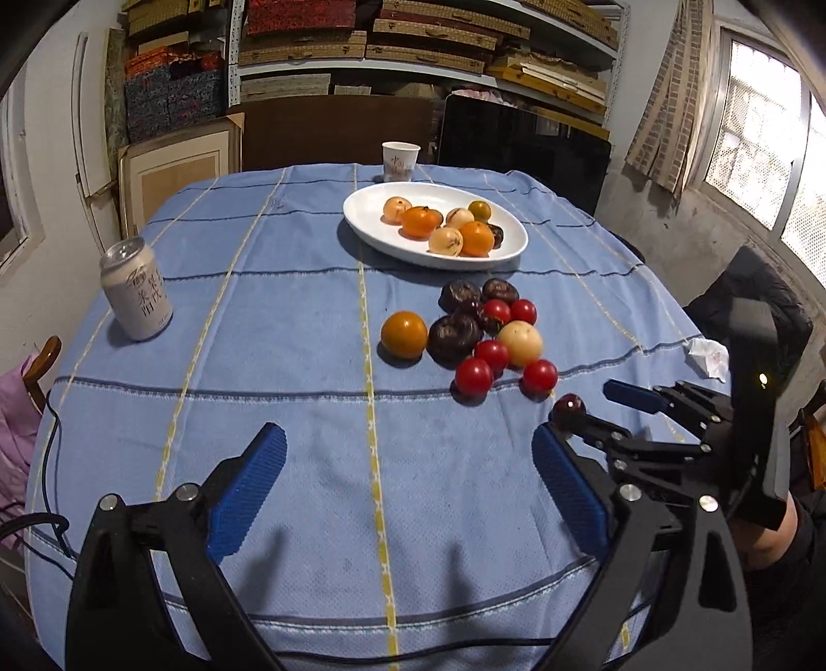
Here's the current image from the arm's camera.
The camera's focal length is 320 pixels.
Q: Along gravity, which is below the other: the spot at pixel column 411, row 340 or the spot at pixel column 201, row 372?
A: spot at pixel column 201, row 372
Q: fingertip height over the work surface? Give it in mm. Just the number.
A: 83
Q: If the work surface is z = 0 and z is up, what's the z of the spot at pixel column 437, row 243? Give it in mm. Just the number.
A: 31
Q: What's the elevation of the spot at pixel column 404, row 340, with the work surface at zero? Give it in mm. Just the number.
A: 23
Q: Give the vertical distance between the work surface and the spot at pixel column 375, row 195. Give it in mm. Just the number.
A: 24
